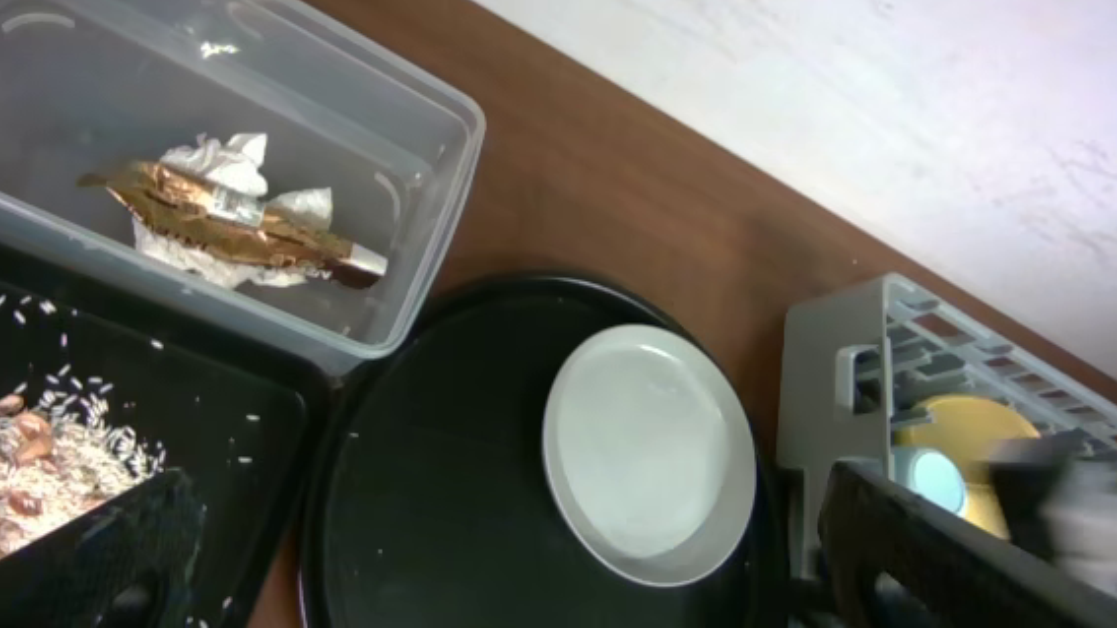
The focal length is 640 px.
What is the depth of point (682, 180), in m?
0.62
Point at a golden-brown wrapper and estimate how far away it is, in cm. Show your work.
Position in the image: (194, 211)
Edges: (220, 256), (243, 195)
Apparent size = √((243 − 220)² + (256 − 195)²) = 65 px
True size ≈ 3.8 cm
Distance = focal length × true size ÷ apparent size = 640 × 3.8 ÷ 65 = 37.4 cm
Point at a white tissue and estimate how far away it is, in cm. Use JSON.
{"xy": [225, 164], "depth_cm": 38.1}
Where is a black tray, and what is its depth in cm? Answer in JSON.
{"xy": [440, 546], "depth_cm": 40.9}
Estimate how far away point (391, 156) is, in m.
0.48
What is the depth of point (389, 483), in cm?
40.8
